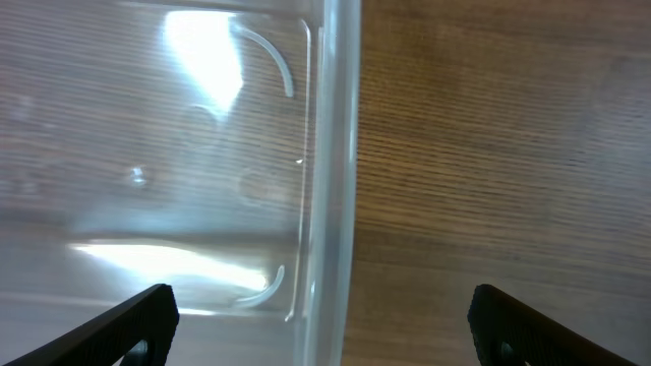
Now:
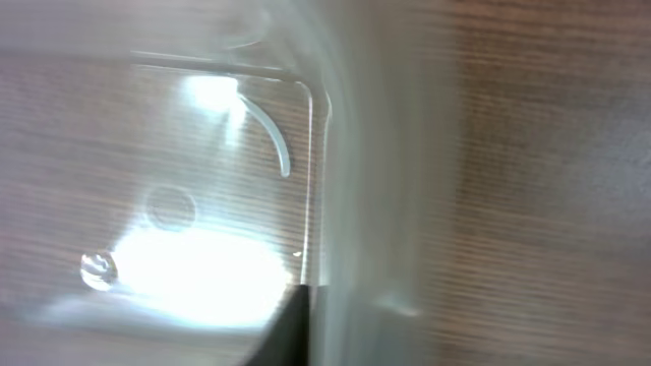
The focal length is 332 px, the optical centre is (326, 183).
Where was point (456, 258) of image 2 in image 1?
[423, 161]
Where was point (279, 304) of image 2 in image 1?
[285, 205]
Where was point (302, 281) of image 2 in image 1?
[303, 184]
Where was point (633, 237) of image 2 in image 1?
[560, 141]
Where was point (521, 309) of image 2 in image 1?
[476, 204]
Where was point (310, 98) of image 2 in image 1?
[308, 30]
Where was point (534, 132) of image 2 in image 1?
[481, 55]
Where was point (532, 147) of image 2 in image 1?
[480, 67]
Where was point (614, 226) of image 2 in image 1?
[546, 132]
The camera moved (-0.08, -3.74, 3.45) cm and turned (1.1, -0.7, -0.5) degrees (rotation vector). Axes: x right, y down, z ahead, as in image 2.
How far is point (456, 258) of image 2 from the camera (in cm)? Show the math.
Match in image 1: (423, 161)
Lens distortion: small
Without the rotation = (423, 161) rotated by (-1.1, 0.7, 0.5) degrees = (427, 168)
Disparity in y = 168 - 258 = -90 px
Pixels from centre = 168 - 183 = -15 px
Depth = (focal length · move down - pixels from centre · move ahead) / disparity = (332 · (-3.74) - (-15) · 3.45) / (-90) = (-1241.68 - (-51.75)) / (-90) = -1189.93 / (-90) = 13.2 cm
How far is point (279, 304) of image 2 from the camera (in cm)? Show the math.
Match in image 1: (285, 205)
Lens distortion: small
Without the rotation = (285, 205) rotated by (-1.1, 0.7, 0.5) degrees = (289, 211)
Disparity in y = 211 - 304 = -93 px
Pixels from centre = 211 - 183 = 28 px
Depth = (focal length · move down - pixels from centre · move ahead) / disparity = (332 · (-3.74) - 28 · 3.45) / (-93) = (-1241.68 - 96.6) / (-93) = -1338.28 / (-93) = 14.4 cm
